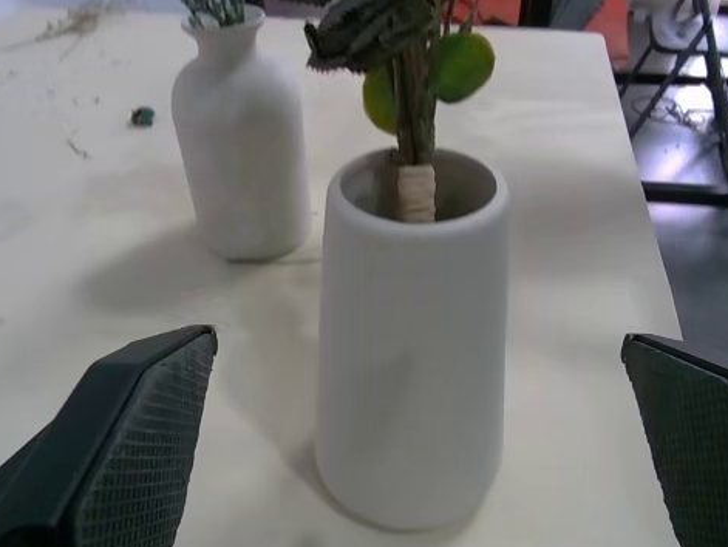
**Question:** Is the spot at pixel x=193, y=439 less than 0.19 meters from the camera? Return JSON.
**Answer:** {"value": true}

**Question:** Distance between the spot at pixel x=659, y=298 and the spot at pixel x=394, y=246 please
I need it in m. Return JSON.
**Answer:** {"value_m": 0.24}

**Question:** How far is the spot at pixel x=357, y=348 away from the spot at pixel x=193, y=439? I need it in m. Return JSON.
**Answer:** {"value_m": 0.10}

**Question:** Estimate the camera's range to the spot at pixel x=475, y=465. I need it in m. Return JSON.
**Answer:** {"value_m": 0.22}

